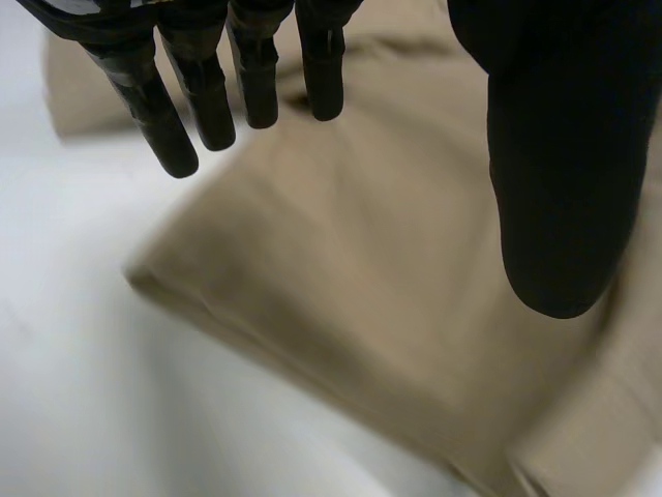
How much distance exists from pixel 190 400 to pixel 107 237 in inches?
4.48

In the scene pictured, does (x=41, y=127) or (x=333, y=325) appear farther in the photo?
(x=41, y=127)

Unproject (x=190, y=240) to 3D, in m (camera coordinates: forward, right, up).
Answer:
(0.229, -0.080, 0.006)

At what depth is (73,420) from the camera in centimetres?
17.6

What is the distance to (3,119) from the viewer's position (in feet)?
0.965

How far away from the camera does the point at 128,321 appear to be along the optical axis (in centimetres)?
20.3

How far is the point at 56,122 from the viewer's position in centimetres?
29.2

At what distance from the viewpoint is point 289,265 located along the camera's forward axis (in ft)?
0.743

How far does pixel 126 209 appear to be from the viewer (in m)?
0.247

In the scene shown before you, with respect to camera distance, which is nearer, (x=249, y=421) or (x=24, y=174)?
(x=249, y=421)

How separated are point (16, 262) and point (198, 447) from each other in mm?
151

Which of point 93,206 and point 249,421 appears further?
point 93,206

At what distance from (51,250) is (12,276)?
0.023 m

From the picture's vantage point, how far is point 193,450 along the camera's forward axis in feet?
0.577

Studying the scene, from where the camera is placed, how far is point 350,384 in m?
0.197

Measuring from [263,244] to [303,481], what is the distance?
122mm

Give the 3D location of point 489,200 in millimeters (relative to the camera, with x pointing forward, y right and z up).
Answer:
(273, 106, 35)

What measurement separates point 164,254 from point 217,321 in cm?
5.0

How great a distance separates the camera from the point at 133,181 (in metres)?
0.261

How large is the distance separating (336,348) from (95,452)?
0.114m

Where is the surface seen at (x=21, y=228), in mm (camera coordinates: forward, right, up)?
(239, -185, 14)
